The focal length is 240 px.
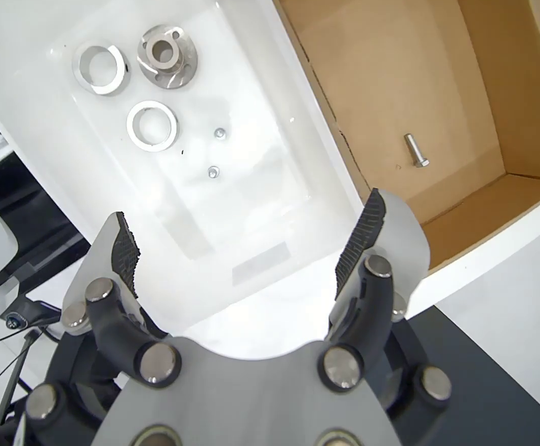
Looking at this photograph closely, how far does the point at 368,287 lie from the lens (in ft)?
0.261

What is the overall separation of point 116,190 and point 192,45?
0.559 feet

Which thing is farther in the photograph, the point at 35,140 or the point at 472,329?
the point at 472,329

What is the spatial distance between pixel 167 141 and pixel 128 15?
4.78 inches

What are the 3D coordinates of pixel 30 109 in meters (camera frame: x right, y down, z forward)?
(-0.203, -0.094, 0.175)

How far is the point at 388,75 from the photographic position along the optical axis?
253 millimetres

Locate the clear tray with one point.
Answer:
[193, 5]

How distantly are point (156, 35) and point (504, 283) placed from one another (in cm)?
194.1

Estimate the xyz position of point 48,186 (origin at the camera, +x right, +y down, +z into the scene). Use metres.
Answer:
(-0.161, -0.025, 0.159)

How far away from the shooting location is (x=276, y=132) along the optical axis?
254mm

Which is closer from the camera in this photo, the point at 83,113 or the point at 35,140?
the point at 35,140

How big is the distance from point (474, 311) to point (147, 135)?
188.5cm

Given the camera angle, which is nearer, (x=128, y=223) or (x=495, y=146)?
(x=128, y=223)

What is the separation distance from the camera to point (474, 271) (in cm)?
36.9

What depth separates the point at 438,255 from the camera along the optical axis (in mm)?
273

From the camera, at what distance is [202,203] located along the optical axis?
27.3 cm

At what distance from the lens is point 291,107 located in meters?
0.245

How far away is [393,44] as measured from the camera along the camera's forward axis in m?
0.242
